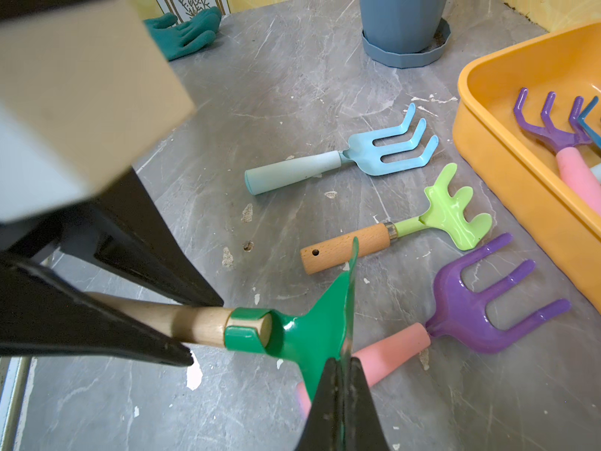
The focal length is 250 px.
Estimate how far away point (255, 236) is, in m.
0.26
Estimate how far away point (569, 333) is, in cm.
20.5
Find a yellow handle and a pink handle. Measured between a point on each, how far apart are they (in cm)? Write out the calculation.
Yellow handle: pixel (328, 254), depth: about 22.2 cm
Pink handle: pixel (576, 174), depth: about 23.1 cm
Offset across the image: about 23.6 cm
Depth offset = 23.1 - 22.2 = 0.9 cm
Distance = sqrt(offset across the image^2 + depth offset^2) = sqrt(23.6^2 + 0.9^2) = 23.6 cm
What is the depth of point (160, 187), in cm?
29.7
